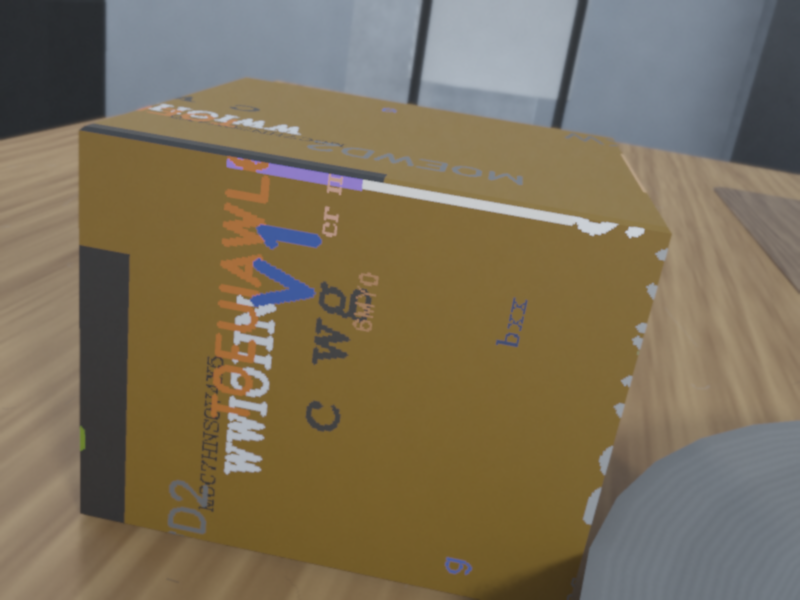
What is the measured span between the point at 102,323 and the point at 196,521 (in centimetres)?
4.7

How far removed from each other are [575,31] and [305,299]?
2027 millimetres

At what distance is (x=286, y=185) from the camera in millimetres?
144

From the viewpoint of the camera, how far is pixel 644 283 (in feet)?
0.463

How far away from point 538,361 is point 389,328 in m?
0.028

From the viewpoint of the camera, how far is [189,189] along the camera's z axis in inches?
5.79

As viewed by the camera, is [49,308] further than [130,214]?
Yes

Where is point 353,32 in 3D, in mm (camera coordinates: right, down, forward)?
(-139, -798, 2425)

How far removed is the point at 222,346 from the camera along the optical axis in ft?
0.516

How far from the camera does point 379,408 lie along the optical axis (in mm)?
157

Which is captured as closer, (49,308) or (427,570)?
(427,570)

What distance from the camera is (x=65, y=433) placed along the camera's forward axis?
205 mm

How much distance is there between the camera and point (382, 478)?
0.534 ft

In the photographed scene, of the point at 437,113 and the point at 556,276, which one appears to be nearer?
the point at 556,276

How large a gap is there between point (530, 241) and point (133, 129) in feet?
0.246

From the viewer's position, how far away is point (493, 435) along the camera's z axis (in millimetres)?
156

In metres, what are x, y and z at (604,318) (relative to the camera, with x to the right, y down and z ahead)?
(0.036, 0.003, 0.144)
